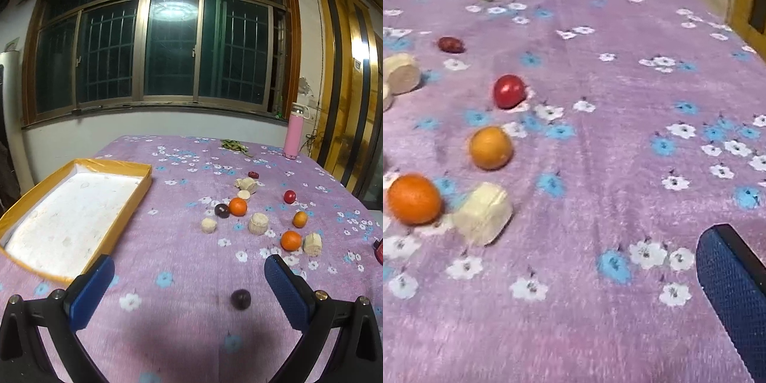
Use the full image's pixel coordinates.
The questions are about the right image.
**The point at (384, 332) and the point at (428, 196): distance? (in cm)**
9.2 cm.

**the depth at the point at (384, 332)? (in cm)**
21.7 cm.

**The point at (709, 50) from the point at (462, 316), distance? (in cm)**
44.7 cm.

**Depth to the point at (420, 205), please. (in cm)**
26.5 cm.

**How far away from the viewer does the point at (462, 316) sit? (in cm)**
23.5 cm.

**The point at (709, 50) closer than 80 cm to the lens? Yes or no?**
Yes.

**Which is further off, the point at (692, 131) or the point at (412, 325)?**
The point at (692, 131).

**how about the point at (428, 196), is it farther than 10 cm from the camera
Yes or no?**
Yes.

